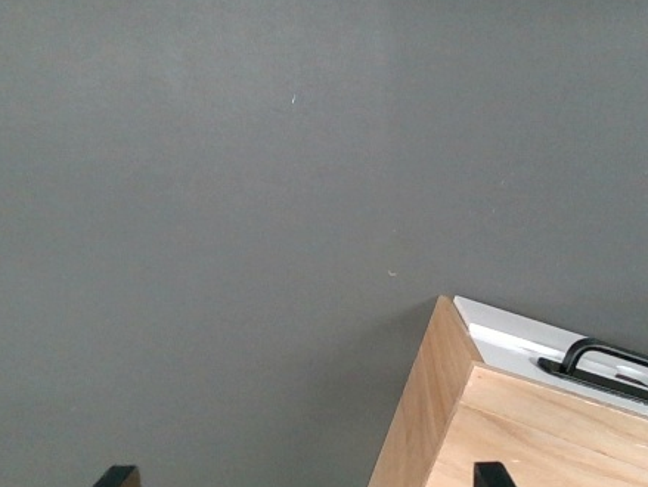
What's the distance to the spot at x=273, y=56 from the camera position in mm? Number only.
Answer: 583
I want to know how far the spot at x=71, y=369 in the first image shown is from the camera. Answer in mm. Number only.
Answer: 653
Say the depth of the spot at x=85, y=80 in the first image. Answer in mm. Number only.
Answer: 601
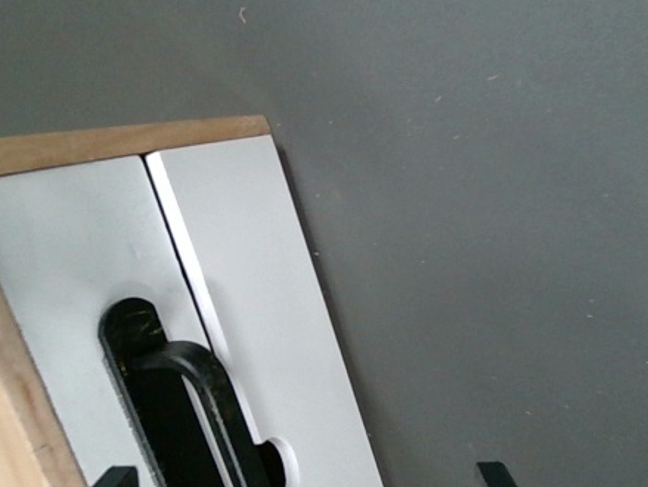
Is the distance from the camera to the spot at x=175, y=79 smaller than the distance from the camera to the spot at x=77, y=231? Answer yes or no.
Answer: no
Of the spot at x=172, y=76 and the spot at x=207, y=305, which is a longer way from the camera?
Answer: spot at x=172, y=76
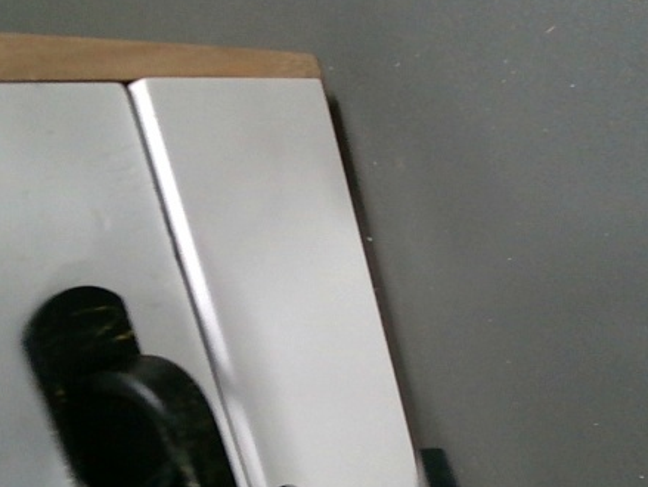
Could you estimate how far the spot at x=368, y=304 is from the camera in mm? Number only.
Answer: 261
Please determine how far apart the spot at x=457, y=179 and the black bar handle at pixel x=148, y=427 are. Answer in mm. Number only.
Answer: 164
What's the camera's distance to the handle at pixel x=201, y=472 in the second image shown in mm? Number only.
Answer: 225
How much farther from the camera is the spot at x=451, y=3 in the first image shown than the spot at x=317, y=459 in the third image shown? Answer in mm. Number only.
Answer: 353
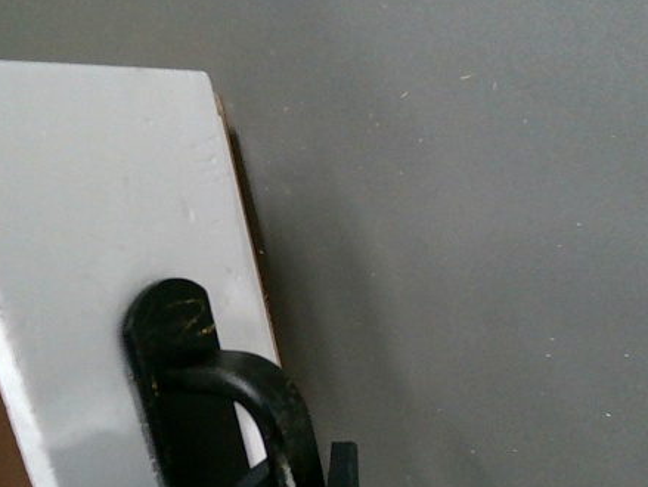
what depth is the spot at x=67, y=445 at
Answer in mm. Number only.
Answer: 129
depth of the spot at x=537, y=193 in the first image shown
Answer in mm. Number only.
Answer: 585
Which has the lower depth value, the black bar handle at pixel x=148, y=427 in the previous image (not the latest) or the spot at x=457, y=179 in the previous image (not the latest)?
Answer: black bar handle at pixel x=148, y=427 in the previous image (not the latest)
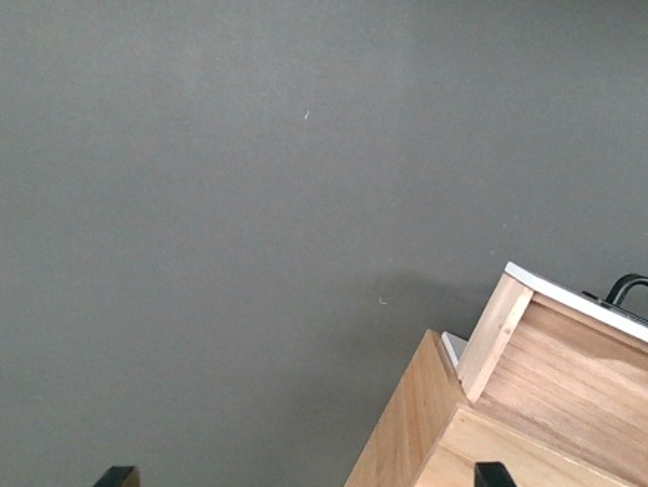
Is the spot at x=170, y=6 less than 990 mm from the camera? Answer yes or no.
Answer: yes
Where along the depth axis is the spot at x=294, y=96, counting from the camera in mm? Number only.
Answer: 579
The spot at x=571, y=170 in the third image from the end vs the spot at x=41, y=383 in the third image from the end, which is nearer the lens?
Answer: spot at x=41, y=383 in the third image from the end
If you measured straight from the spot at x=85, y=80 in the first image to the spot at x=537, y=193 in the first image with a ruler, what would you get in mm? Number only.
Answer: 475
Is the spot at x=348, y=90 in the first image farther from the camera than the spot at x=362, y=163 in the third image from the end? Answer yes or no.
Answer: yes
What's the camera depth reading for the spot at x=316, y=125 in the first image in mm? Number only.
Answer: 591
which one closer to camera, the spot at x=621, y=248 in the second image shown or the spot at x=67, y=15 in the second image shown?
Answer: spot at x=621, y=248 in the second image shown
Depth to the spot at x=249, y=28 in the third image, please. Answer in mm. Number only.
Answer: 287
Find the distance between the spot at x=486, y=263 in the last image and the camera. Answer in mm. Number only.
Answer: 587
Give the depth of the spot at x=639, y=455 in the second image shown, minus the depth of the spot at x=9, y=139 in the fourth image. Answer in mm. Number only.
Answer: 175
